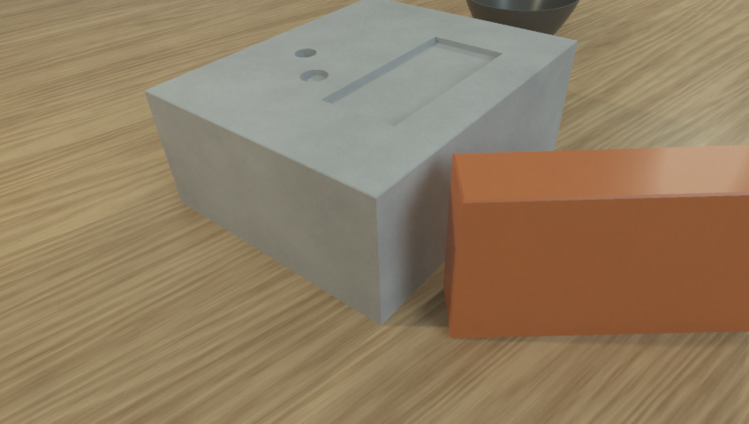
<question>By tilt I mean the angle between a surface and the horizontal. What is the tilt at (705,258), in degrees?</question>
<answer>90</answer>
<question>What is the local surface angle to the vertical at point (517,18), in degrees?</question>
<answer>21</answer>
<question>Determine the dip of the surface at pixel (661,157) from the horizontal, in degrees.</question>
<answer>0</answer>
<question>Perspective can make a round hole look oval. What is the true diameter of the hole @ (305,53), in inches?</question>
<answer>0.5</answer>
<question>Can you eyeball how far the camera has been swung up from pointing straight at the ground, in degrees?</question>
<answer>51</answer>
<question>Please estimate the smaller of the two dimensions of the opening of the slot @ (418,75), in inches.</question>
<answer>1.7</answer>
